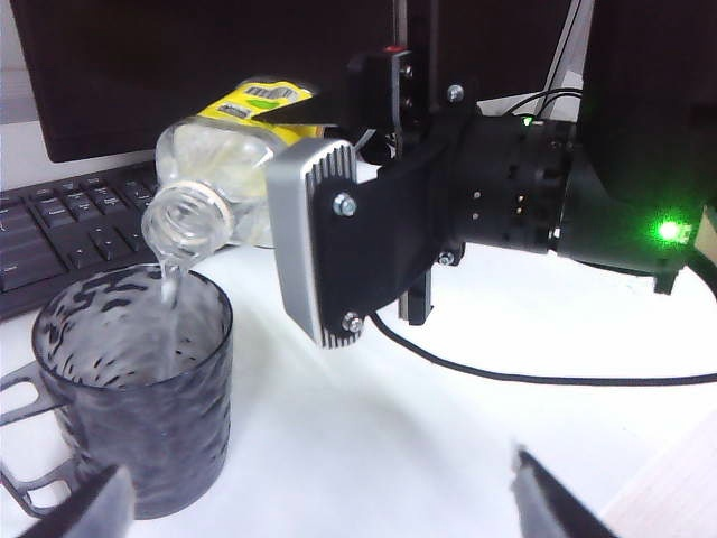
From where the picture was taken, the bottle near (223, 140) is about 9 in away.
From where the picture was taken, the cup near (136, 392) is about 7 in away.
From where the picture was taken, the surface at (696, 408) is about 14 in away.
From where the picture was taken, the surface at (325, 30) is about 15 in away.
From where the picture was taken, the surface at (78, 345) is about 9 in away.
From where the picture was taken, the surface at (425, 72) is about 8 in away.
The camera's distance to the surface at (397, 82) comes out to 8 in.
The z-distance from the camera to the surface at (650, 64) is 6 in.
